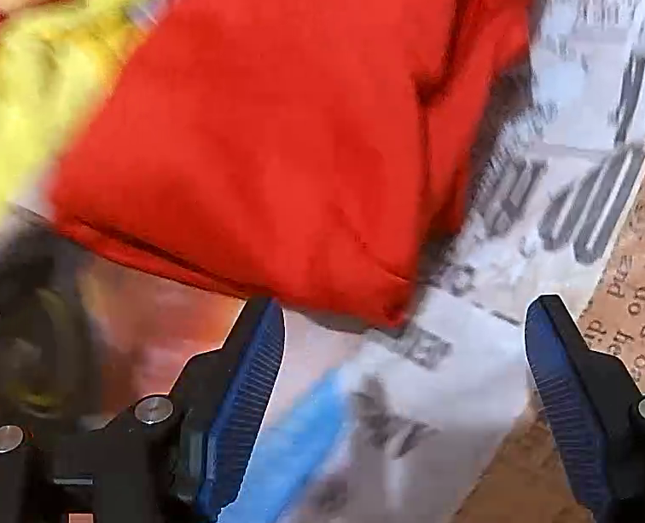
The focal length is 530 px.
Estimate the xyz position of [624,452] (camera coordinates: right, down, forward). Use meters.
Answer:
(0.044, 0.032, 0.067)

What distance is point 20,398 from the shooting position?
24.7 cm

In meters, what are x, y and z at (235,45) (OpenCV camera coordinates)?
(-0.047, -0.107, 0.245)

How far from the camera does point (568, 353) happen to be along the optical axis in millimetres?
89

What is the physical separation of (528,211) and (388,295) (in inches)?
2.59

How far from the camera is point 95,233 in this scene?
0.269m

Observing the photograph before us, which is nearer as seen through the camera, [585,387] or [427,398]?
[585,387]

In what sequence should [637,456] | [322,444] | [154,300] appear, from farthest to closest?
1. [154,300]
2. [322,444]
3. [637,456]

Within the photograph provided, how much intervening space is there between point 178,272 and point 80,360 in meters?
0.074

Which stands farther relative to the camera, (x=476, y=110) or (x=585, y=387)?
(x=476, y=110)

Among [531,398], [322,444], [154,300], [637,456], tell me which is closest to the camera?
[637,456]

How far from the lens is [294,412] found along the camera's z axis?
8.03 inches

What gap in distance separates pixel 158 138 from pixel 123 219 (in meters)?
0.043

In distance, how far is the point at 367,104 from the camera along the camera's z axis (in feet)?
0.680

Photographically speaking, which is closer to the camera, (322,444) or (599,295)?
(599,295)

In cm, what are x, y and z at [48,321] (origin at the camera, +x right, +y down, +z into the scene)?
(-15.4, 3.8, 26.3)

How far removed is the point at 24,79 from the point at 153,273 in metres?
0.172

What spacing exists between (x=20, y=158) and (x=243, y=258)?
0.186 metres

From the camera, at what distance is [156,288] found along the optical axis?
0.875ft

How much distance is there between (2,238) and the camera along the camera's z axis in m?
0.278

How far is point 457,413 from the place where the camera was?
170 mm

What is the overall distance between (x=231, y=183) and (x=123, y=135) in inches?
2.93

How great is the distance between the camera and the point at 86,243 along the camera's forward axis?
0.913ft
